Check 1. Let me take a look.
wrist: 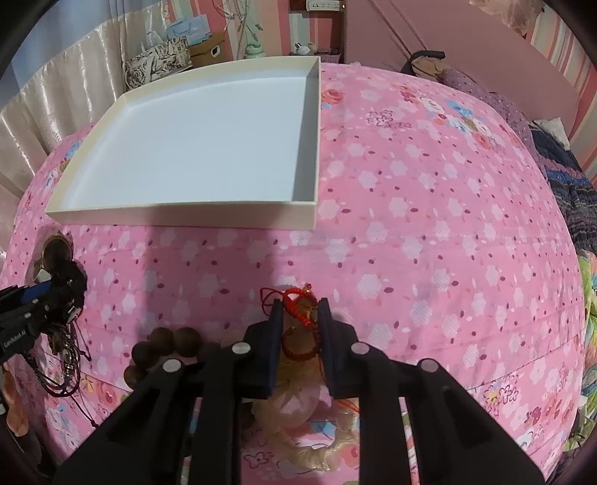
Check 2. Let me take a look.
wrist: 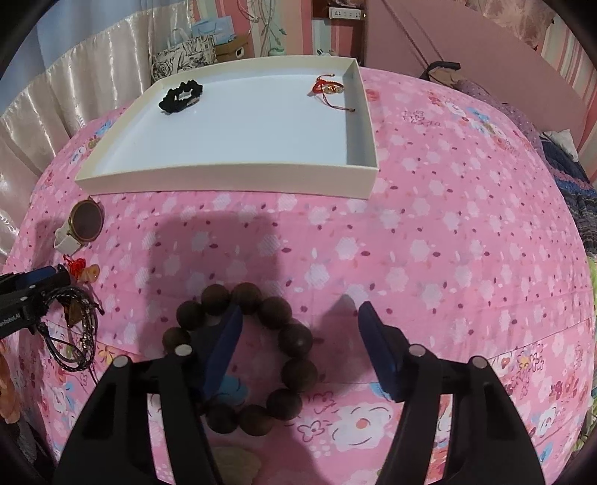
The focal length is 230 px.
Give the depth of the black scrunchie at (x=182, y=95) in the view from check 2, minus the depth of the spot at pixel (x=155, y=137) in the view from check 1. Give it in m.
0.060 metres
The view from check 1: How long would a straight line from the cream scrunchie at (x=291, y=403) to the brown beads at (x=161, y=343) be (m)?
0.089 metres
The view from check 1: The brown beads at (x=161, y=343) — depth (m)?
0.116 metres
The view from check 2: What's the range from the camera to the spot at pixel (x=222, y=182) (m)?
0.168 metres
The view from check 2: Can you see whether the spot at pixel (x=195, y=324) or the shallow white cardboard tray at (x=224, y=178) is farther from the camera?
the shallow white cardboard tray at (x=224, y=178)
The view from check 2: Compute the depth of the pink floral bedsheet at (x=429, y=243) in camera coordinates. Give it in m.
0.147 metres
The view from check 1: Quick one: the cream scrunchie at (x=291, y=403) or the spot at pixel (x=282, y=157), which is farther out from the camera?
the spot at pixel (x=282, y=157)
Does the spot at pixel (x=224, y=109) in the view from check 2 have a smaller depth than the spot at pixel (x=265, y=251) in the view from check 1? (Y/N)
N
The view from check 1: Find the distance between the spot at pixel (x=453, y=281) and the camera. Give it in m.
0.133 metres
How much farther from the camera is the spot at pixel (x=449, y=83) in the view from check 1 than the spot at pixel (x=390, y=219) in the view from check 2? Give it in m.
0.409 metres
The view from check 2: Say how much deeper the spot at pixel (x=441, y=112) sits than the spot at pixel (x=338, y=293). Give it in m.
0.074 metres
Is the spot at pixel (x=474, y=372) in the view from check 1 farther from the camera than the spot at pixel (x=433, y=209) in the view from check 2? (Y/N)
N
